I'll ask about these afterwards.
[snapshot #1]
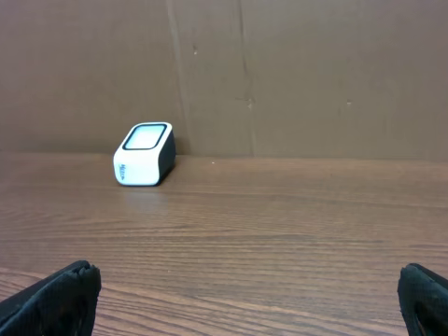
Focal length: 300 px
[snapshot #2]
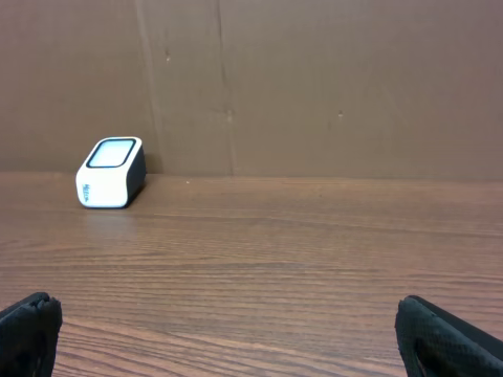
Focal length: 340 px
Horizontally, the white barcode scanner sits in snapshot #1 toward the left.
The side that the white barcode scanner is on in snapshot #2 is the left.
